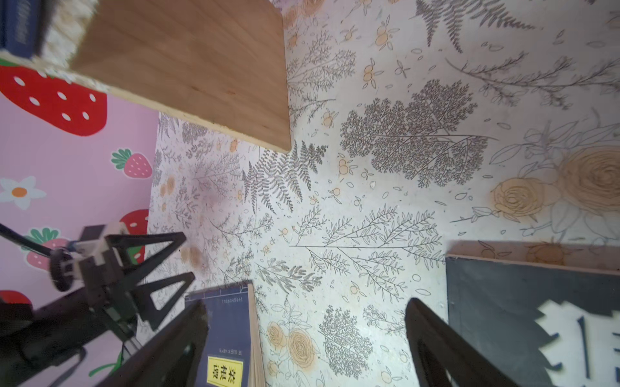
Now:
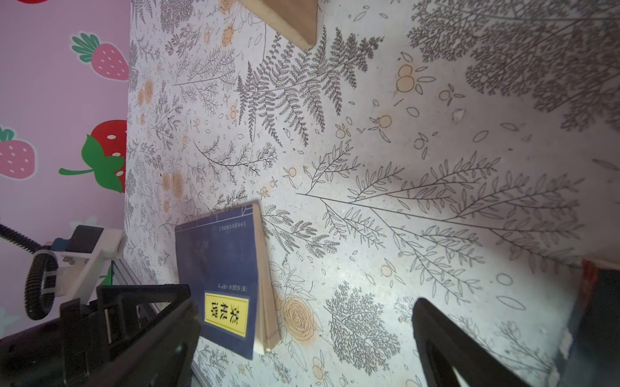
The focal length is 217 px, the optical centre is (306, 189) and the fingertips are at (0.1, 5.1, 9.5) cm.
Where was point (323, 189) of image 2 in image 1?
[306, 240]
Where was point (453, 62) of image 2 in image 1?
[364, 157]
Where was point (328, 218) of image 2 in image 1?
[312, 260]
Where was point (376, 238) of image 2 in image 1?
[344, 268]
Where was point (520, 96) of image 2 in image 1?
[398, 173]
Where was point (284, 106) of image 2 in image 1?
[275, 187]
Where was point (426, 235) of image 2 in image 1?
[371, 259]
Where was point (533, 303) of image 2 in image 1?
[433, 289]
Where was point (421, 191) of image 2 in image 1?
[363, 231]
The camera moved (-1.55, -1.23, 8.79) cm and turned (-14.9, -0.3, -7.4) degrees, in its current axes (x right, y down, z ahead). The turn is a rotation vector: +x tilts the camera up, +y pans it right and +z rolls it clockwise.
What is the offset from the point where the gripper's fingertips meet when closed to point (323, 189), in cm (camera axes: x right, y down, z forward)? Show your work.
Same point in image 1: (306, 240)
Lens distortion: small, but non-square pixels can throw off triangulation
Estimated depth ≈ 18.2 cm
Right of the camera = (x − centre x) × depth / focal length = (323 − 306) × 18.2 / 217 = 1.4 cm
Down from the camera = (y − centre y) × depth / focal length = (189 − 189) × 18.2 / 217 = 0.0 cm
Offset = (right, down, depth) − fingertips = (1.4, 0.0, 18.2) − (0.1, 5.1, 9.5) = (1.3, -5.1, 8.7) cm
Would closing now pinch that exact spot? no
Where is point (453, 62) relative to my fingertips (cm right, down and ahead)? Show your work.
Same point in image 1: (364, 157)
Lens distortion: small
With the camera's turn undone = (364, 157) rotated by (14.9, 0.3, 7.4) degrees = (377, 104)
Shift in x = 377 − 453 = -76 px
Pixels from centre = 377 − 306 = 71 px
Depth = (focal length × move right − pixels from centre × move ahead) / shift = (217 × (-1.55) − 71 × 8.79) / (-76) = (-336.35 − 624.09) / (-76) = -960.44 / (-76) = 12.6 cm
Right of the camera ≈ 8.6 cm
Down from the camera ≈ -6.9 cm
Offset = (right, down, depth) − fingertips = (8.6, -6.9, 12.6) − (0.1, 5.1, 9.5) = (8.5, -12.0, 3.1) cm
Would closing now pinch that exact spot? no
